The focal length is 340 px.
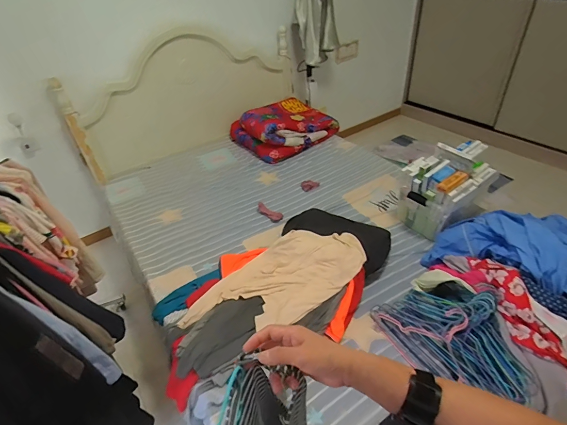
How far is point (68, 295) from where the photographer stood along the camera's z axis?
105.5cm

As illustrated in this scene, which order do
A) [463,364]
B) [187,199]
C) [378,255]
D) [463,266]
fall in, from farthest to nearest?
[187,199] → [378,255] → [463,266] → [463,364]

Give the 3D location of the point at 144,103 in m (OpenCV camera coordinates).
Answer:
(-0.865, -0.678, 2.070)

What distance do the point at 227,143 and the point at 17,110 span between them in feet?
4.081

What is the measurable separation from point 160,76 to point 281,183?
1.021 meters

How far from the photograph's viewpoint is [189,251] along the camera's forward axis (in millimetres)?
1636

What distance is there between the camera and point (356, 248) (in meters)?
1.334

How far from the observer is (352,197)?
5.790ft

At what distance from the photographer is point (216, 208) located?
1851mm

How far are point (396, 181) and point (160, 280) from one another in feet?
4.228

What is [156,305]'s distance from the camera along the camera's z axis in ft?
4.342

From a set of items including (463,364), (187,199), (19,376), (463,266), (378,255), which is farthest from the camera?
(187,199)

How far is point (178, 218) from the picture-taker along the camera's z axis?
1794 millimetres

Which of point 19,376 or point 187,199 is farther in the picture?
point 187,199

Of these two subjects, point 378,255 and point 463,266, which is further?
point 378,255

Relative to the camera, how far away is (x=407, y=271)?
55.85 inches

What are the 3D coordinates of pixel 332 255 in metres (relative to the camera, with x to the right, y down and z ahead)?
(0.184, 0.162, 1.298)

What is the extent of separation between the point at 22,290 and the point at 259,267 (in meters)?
0.777

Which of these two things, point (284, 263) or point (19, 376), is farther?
point (284, 263)

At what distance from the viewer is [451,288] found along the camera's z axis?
1215mm

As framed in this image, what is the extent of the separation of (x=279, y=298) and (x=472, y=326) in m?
0.624

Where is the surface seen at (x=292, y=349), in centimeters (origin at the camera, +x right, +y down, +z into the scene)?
(1.0, 17.4, 43.2)

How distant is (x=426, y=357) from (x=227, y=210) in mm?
1156
